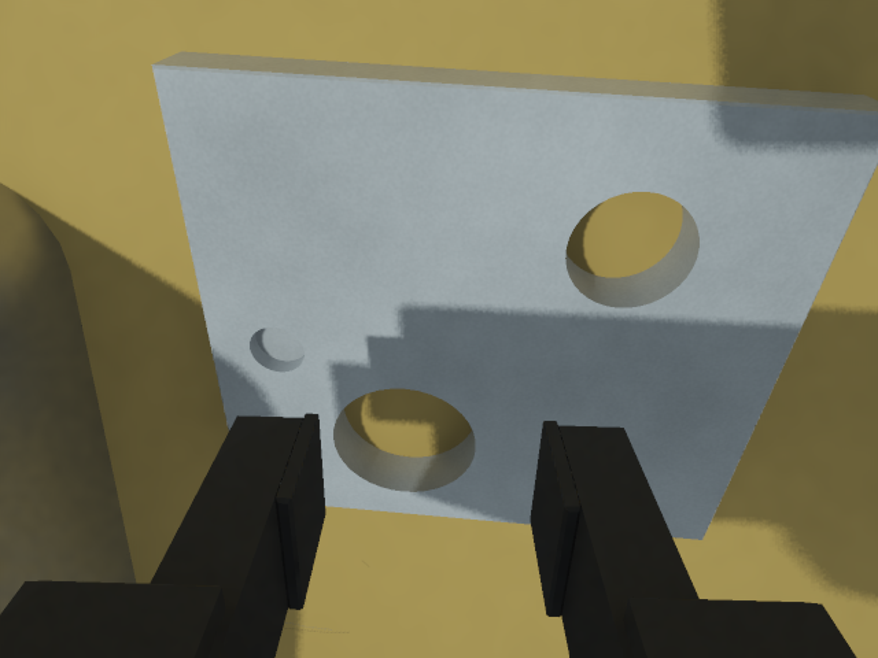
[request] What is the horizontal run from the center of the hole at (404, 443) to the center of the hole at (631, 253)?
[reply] 69 millimetres
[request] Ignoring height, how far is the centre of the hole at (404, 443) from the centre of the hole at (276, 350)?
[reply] 38 millimetres
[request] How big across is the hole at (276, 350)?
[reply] 12 millimetres
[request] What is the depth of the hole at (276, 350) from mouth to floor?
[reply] 4 millimetres
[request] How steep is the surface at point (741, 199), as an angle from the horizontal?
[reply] 0°
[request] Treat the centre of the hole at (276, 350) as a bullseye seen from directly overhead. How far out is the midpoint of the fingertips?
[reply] 37 millimetres
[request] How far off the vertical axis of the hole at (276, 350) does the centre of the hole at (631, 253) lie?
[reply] 77 millimetres
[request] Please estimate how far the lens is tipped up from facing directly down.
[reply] 35°
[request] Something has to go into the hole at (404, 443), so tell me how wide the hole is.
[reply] 35 millimetres
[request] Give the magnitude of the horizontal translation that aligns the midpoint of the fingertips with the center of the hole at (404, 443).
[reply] 30 millimetres
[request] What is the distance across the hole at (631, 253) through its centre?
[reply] 24 millimetres
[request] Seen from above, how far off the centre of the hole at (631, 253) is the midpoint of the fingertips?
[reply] 43 millimetres
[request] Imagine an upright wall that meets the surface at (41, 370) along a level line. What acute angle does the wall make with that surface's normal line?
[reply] 90°
